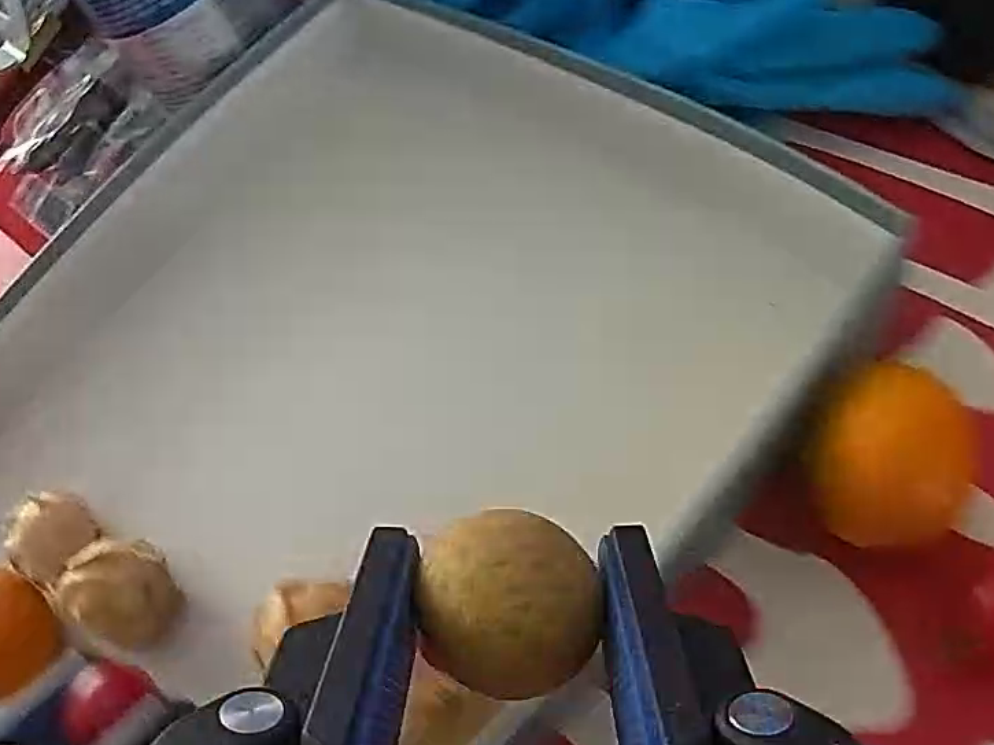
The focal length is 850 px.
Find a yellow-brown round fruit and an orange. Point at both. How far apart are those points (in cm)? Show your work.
Yellow-brown round fruit: at (503, 582), depth ≈ 10.3 cm
Orange: at (893, 452), depth ≈ 13.9 cm
Offset across the image ≈ 7.0 cm
Depth offset = 13.9 - 10.3 = 3.6 cm
Distance = √(offset across the image² + depth offset²) = √(7.0² + 3.6²) = 7.9 cm
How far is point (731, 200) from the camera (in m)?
0.199
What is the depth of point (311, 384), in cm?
22.1
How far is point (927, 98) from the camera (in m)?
0.199
